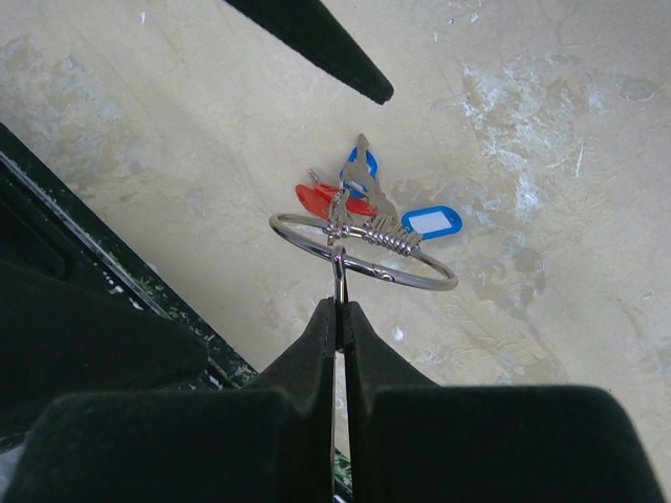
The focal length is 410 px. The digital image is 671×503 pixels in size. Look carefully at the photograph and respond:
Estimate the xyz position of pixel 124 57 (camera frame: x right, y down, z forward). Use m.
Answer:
(-0.162, -0.148, 0.302)

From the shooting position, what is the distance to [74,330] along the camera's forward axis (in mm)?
96

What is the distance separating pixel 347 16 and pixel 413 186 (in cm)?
12.1

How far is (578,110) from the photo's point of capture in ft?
0.86

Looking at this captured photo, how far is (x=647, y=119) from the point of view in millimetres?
256

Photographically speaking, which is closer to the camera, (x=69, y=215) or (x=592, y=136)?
(x=592, y=136)

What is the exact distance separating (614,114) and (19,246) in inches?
17.83

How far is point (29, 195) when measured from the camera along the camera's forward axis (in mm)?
338

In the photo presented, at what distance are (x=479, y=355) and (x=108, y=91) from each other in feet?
1.13

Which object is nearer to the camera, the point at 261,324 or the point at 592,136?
the point at 592,136

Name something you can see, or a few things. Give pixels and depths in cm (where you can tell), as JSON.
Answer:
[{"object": "keyring", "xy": [362, 252]}, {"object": "red tag", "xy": [320, 199], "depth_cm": 29.0}, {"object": "threaded keys", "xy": [367, 215]}]

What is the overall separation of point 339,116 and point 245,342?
18.9 cm

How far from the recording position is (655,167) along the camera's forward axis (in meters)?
0.26

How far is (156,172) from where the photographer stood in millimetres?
316

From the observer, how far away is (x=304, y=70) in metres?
0.28

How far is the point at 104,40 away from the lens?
30.1cm

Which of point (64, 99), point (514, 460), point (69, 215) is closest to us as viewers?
point (514, 460)

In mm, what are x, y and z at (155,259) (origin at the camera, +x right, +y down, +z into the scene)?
(-150, 2, 330)
